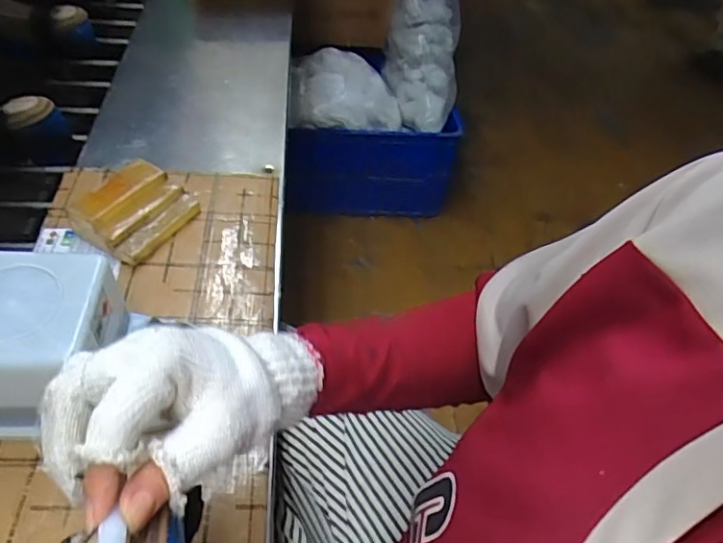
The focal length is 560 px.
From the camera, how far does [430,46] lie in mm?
1652

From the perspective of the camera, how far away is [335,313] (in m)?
1.60

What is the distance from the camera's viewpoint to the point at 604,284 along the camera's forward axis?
0.24 metres

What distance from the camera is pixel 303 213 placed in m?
1.65

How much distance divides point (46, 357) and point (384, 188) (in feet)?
4.72

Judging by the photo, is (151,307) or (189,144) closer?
(151,307)

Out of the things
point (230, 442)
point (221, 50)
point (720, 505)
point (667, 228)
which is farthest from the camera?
point (221, 50)

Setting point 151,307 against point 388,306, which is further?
point 388,306

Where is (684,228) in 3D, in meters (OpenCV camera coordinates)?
(0.119, -0.016, 0.217)

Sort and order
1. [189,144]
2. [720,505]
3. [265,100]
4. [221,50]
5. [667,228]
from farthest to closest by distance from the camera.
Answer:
[221,50] > [265,100] > [189,144] > [667,228] > [720,505]

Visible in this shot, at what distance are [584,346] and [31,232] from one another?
0.98m

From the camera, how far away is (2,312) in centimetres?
35.8

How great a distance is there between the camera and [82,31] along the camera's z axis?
82.0cm

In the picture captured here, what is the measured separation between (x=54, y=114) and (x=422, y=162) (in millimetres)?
1153

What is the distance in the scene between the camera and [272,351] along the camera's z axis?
306 mm

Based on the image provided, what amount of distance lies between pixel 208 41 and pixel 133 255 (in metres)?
0.52

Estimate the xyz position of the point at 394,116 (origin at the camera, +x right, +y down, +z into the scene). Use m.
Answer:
(0.092, -0.442, 1.609)

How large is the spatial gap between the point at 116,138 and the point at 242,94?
183mm

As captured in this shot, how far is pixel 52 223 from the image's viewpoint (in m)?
0.55

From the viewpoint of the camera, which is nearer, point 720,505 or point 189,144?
point 720,505

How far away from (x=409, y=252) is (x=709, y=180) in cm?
148.6

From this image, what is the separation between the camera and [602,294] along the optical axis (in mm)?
238

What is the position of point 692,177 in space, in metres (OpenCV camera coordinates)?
(0.139, -0.040, 0.247)
